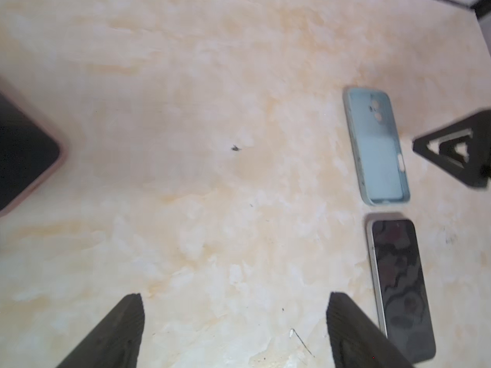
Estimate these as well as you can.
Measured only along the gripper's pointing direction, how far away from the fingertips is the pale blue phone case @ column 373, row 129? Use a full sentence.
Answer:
To be level with the pale blue phone case @ column 373, row 129, the gripper must still advance 27.4 cm.
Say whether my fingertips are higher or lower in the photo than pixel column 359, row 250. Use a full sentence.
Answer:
The fingertips are lower in the photo.
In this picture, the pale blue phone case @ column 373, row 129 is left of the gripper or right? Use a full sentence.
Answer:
From the hand's current position, the pale blue phone case @ column 373, row 129 is to the right.
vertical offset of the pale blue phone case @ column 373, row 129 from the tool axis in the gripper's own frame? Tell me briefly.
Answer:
Move the gripper 3.5 cm down.
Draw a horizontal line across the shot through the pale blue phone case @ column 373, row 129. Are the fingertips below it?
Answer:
Yes.
